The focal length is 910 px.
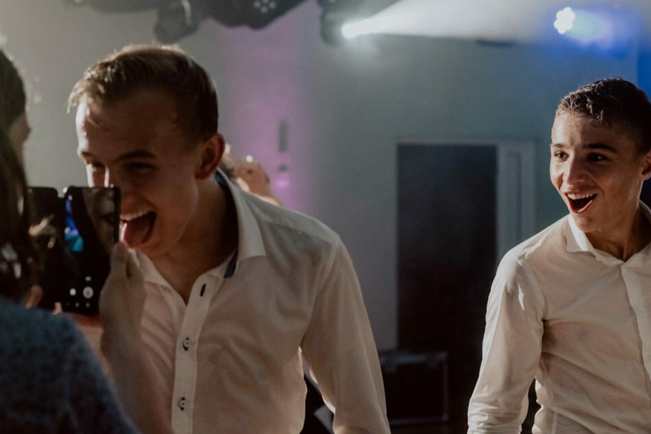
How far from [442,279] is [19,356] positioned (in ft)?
28.6

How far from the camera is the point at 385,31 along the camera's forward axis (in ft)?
29.5

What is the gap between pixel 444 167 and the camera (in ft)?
31.1

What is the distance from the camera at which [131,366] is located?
1.03 metres

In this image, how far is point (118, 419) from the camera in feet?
2.84

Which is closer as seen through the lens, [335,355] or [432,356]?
[335,355]

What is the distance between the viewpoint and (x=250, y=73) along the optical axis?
862cm

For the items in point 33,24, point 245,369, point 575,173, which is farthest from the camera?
point 33,24

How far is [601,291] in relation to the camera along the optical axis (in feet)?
8.11

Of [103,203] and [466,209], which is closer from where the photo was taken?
[103,203]

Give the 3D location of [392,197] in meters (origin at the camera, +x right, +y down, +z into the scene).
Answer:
(0.65, -0.19, 9.19)

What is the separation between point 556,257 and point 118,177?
136 cm

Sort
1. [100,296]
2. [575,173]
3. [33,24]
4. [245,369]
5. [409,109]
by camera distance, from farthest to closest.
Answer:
[409,109] > [33,24] > [575,173] > [245,369] > [100,296]

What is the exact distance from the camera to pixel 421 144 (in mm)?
9358

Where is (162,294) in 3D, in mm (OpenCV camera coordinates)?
(-297, 141, 1648)

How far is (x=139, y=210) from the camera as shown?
5.11ft

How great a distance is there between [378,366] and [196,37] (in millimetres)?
7038

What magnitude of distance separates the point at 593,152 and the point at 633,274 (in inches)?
13.1

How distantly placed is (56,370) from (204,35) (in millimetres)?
7896

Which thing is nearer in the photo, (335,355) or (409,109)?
(335,355)

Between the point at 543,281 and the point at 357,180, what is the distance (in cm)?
659

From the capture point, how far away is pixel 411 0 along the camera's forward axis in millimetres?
8590

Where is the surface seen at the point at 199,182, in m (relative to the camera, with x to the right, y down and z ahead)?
(-0.24, -0.07, 1.74)
